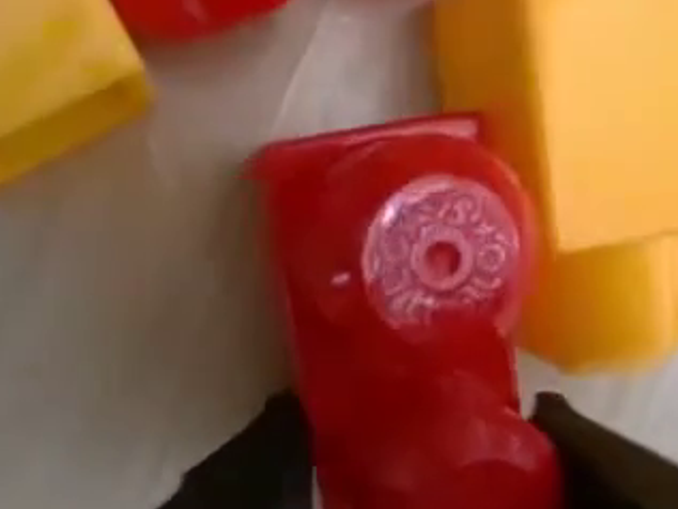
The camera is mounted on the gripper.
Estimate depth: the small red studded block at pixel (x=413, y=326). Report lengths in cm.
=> 7.6
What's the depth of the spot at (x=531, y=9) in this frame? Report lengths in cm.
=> 7.6
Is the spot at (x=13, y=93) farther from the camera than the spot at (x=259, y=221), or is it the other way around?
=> spot at (x=259, y=221)
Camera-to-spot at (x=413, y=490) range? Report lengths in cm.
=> 7.6
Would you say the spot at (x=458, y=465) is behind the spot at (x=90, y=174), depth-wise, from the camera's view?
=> No.
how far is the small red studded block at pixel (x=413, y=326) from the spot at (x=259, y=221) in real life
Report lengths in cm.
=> 3.6
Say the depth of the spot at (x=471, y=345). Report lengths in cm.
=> 8.1
